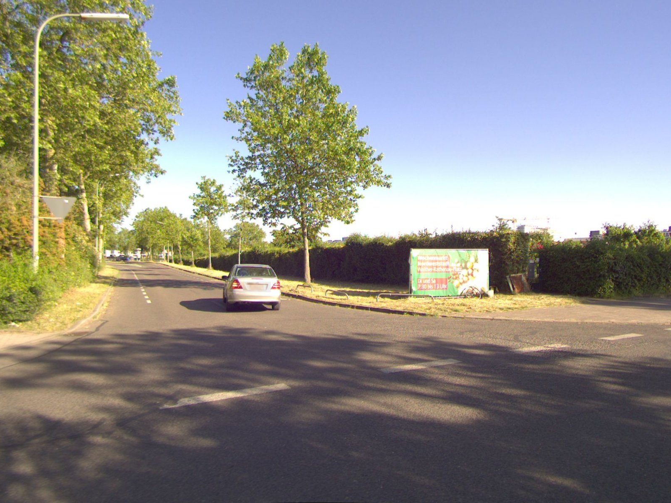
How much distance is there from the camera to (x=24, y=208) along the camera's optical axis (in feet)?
43.7

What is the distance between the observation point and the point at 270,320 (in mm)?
10355

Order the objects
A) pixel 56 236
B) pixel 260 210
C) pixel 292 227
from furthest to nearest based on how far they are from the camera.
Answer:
pixel 292 227, pixel 260 210, pixel 56 236

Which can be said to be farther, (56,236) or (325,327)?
(56,236)

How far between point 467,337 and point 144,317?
810 centimetres

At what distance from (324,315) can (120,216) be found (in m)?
64.5

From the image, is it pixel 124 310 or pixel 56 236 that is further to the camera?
pixel 56 236

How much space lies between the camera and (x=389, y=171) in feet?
69.1

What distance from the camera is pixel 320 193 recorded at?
1949 centimetres

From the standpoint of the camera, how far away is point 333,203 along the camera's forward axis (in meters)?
20.1

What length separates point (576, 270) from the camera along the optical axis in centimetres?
1782

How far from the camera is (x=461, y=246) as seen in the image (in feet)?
54.6

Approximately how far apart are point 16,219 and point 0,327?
23.4 ft

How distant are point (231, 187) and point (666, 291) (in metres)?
28.2

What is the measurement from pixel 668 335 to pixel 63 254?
20.0 m

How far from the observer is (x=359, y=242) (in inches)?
1108

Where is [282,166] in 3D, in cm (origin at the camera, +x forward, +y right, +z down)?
(2208, -284, -441)

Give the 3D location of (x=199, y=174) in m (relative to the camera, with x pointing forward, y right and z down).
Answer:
(45.14, -14.98, -8.18)

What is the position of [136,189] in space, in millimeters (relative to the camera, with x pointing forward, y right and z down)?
(29622, -14533, -4348)

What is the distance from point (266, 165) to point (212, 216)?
30275 millimetres

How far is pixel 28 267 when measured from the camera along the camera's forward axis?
9624 millimetres

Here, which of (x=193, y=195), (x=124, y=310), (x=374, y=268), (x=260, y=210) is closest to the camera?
(x=124, y=310)

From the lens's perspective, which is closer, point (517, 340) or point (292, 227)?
point (517, 340)
